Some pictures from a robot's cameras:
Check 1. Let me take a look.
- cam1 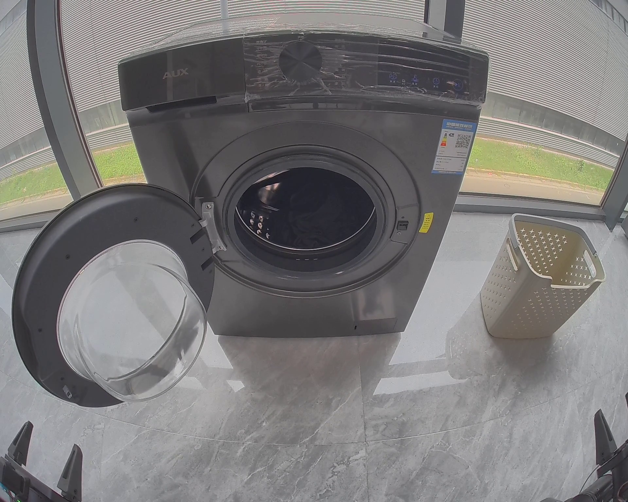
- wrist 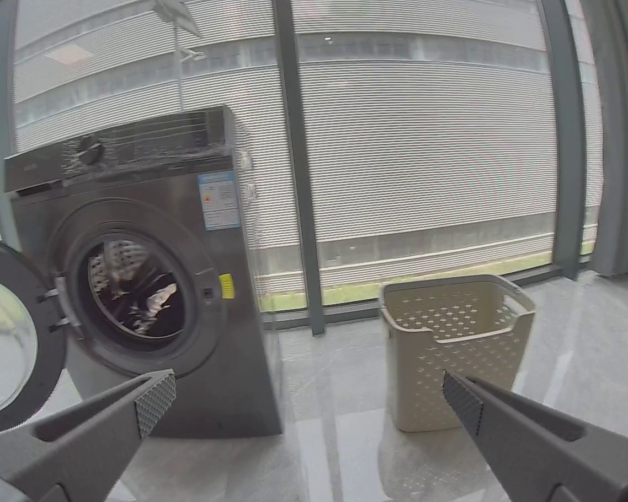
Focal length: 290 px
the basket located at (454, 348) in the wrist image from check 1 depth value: 59.4 cm
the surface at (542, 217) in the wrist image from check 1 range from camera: 135.5 cm
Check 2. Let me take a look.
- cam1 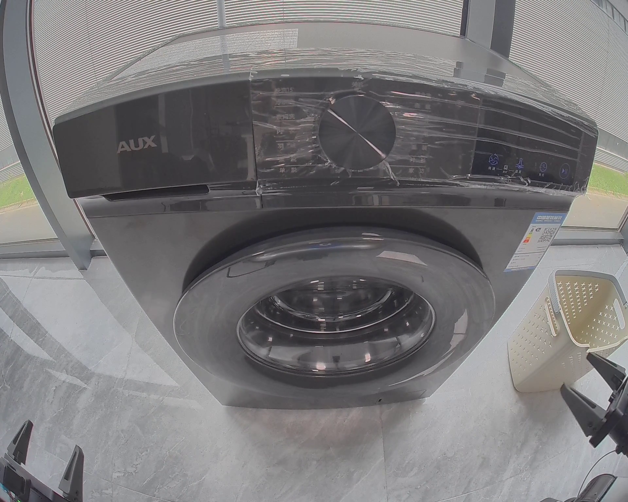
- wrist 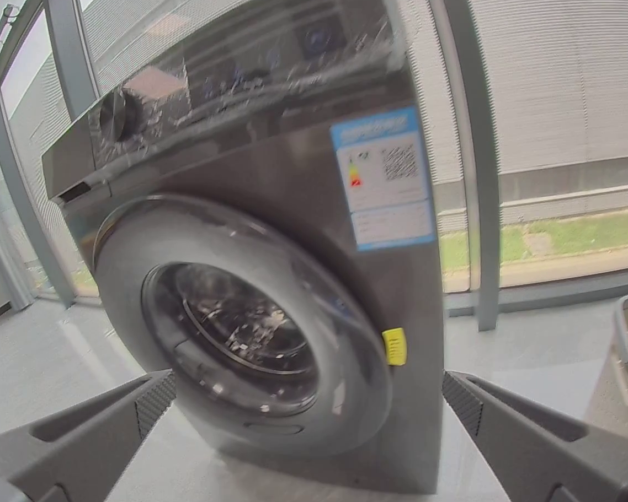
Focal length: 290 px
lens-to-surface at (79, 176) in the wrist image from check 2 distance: 32.4 cm
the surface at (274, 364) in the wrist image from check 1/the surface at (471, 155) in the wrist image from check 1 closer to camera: the surface at (274, 364) in the wrist image from check 1
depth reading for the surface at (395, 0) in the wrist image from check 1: 94.2 cm
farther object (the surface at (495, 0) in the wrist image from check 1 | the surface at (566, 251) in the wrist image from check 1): the surface at (566, 251) in the wrist image from check 1
